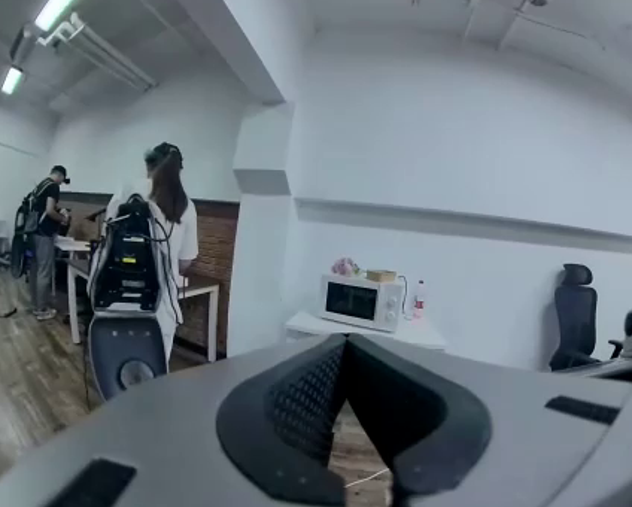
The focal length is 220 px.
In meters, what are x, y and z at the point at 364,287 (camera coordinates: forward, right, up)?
(1.130, 0.244, -0.174)

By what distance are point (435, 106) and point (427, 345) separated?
1590 millimetres

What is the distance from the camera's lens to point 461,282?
4.667 ft

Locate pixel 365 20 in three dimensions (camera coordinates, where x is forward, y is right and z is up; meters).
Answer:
(1.336, 0.382, 2.046)

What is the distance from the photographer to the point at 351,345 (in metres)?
0.103

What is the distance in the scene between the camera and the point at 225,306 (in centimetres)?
192.9

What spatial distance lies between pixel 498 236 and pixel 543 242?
0.419 m

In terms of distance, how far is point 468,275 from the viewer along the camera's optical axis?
140.7 centimetres

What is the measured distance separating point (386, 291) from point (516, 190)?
121.3 centimetres

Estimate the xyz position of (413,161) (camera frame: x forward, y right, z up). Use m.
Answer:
(1.353, 0.658, 0.620)

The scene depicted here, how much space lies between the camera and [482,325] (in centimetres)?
138.6

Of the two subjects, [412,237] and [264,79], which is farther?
[412,237]

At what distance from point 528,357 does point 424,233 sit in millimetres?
1365

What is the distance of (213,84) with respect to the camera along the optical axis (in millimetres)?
1860

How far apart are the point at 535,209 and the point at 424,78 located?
1.310 metres

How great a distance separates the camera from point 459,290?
1.426m

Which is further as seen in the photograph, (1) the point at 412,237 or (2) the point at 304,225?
(2) the point at 304,225

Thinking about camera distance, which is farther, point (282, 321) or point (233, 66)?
point (282, 321)

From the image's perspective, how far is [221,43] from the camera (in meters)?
0.888

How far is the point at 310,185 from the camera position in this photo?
1543mm

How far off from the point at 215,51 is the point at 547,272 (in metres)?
3.844
